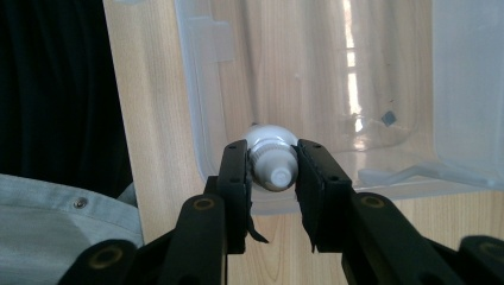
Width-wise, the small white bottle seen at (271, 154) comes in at 0.017 meters.
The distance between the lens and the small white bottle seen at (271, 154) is 0.096 meters.
